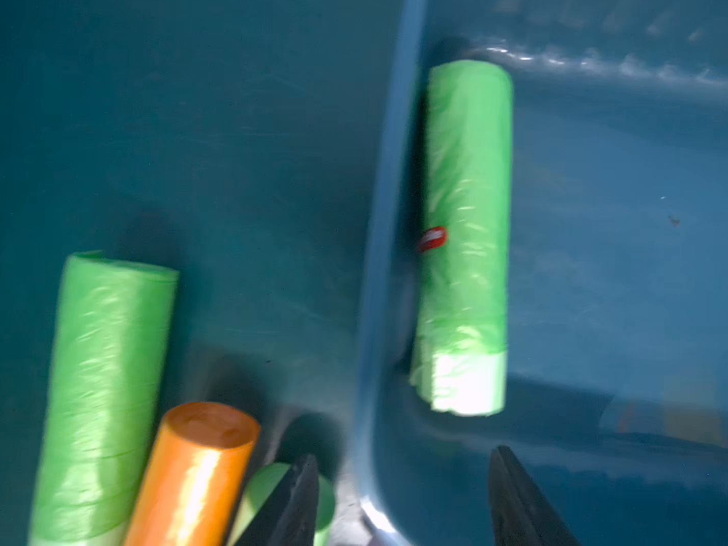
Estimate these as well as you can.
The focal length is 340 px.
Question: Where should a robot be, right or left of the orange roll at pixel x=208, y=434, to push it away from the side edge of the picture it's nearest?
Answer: left

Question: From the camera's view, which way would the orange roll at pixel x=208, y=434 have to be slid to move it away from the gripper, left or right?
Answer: left

